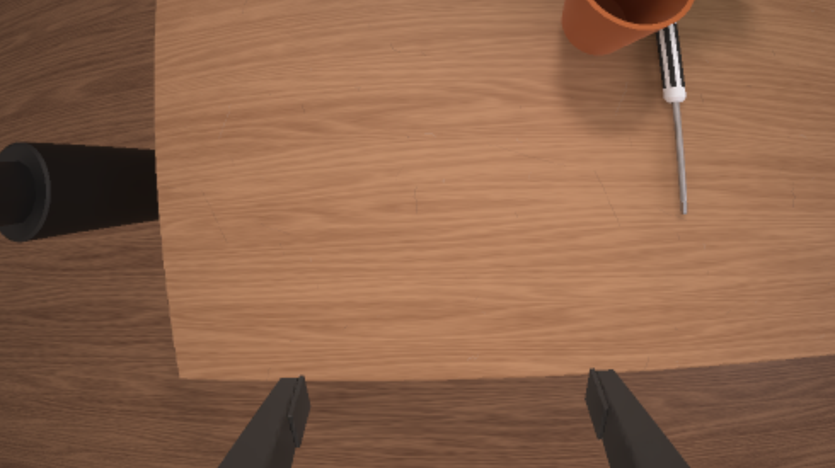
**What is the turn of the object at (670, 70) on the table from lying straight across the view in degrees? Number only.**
84

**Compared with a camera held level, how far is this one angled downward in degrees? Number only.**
82

